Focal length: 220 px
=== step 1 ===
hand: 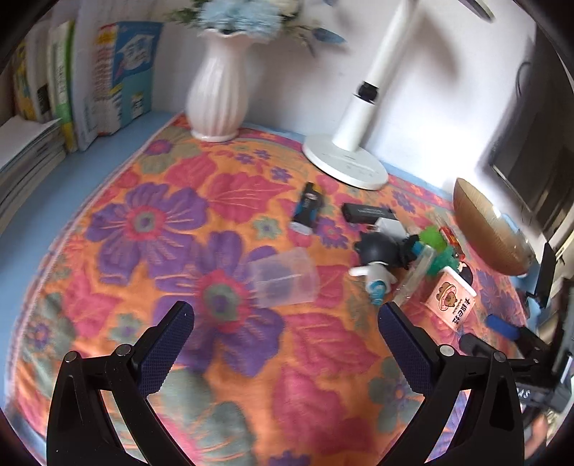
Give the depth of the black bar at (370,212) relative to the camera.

approx. 9.9in

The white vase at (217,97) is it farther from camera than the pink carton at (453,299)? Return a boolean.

true

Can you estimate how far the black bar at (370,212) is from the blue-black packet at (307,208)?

approx. 3.3in

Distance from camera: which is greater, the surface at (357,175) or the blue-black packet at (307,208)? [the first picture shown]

the surface at (357,175)

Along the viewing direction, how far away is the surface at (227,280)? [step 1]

approx. 6.1in

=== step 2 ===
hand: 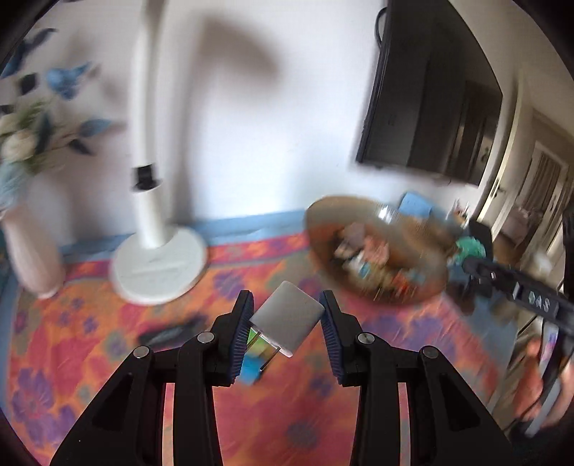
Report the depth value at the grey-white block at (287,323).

approx. 3.8in

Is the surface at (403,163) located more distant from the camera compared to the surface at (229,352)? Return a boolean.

true

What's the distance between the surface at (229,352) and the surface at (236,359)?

approx. 0.2in

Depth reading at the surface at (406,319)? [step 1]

approx. 3.3in

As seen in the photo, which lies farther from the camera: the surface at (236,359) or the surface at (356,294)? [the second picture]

the surface at (356,294)

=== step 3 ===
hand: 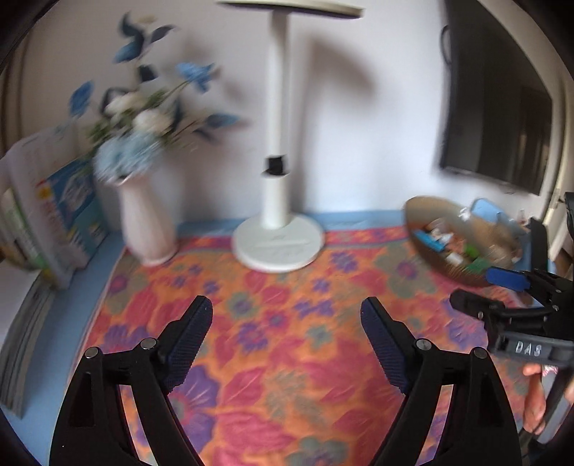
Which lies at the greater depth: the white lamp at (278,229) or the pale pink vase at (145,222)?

the white lamp

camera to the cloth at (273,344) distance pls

approx. 9.3in

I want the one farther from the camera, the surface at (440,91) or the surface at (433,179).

the surface at (433,179)

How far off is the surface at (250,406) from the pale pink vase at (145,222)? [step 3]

approx. 11.3in

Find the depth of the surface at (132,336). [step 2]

approx. 7.9in

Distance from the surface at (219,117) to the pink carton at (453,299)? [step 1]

approx. 14.1in

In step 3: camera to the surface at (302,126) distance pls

approx. 15.3in

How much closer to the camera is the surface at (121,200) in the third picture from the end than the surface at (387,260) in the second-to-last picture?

8.5in

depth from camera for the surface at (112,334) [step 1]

approx. 3.9in

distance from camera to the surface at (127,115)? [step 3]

approx. 8.4in

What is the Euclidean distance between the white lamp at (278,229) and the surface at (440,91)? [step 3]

approx. 20.9in

